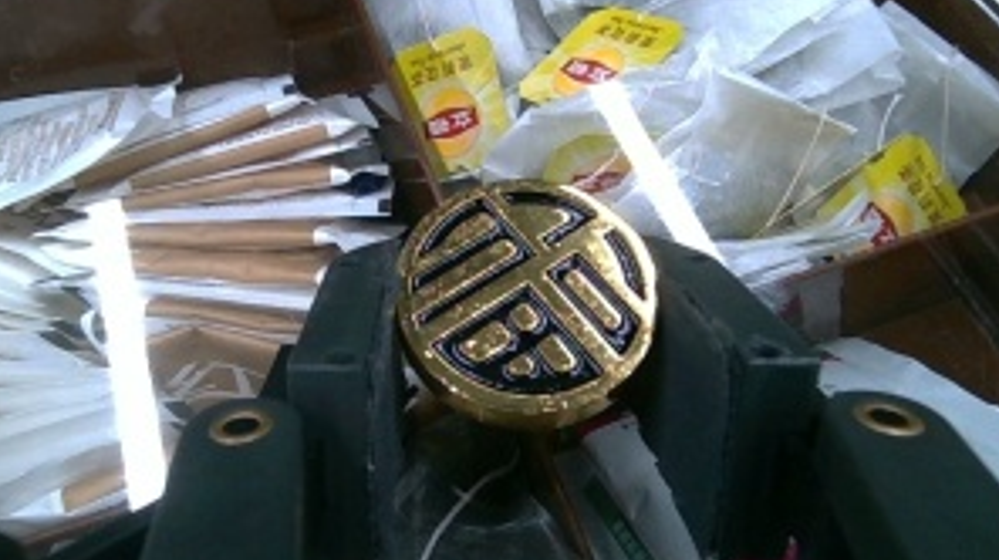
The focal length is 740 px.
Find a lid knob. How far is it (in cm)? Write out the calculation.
Position in the image: (524, 301)
Edges: (399, 305), (656, 305)
Apparent size = 656 - 399 = 257 px
Actual size ~ 3.1 cm
Depth = focal length * actual size / apparent size = 740 * 3.1 / 257 = 8.9 cm
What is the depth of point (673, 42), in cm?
15.1
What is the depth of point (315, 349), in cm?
7.4
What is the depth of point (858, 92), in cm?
15.3
